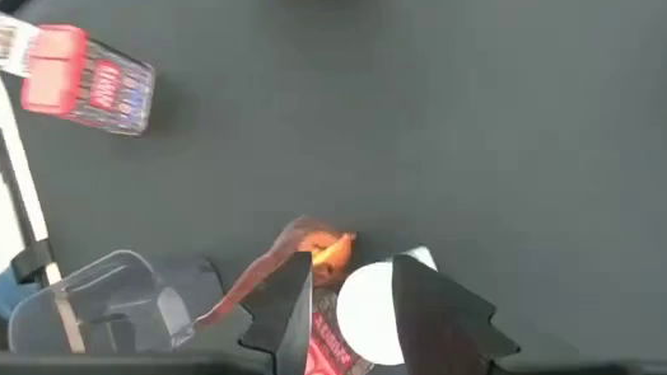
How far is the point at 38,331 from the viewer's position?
0.961 feet

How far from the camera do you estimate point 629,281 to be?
0.248 meters

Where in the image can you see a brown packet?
(315, 253)

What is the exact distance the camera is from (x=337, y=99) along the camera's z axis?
31.5 centimetres

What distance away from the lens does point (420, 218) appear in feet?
0.946

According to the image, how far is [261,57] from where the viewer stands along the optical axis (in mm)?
339

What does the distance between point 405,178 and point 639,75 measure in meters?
0.152

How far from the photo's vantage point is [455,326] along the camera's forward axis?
0.067 m

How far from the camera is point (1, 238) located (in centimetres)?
41.2

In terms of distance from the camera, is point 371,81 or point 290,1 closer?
point 371,81

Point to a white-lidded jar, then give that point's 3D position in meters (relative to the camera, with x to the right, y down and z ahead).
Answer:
(372, 310), at (0.017, 0.056, 0.187)

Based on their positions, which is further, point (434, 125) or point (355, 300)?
point (434, 125)

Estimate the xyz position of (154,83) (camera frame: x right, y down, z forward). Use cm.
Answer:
(-16.3, -9.5, 37.0)

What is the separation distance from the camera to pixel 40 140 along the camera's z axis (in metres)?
0.409

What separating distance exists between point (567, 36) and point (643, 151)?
0.281ft

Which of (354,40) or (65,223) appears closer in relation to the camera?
(354,40)

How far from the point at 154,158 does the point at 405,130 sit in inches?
8.70

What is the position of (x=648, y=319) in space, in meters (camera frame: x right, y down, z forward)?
(0.182, 0.077, 0.244)

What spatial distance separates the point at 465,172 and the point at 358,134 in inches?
3.16
